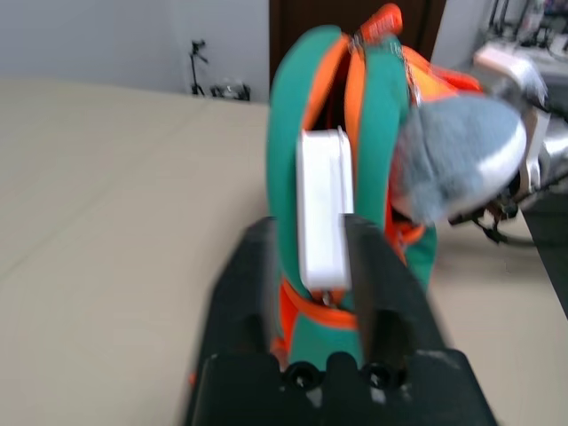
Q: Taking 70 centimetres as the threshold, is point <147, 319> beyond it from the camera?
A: nope
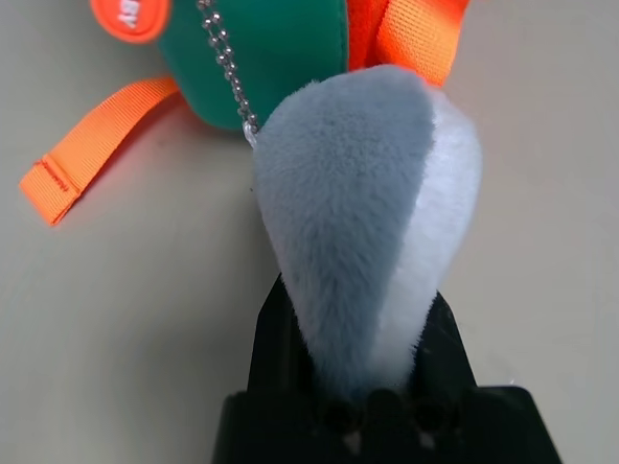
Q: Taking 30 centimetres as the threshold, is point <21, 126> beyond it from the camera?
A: nope
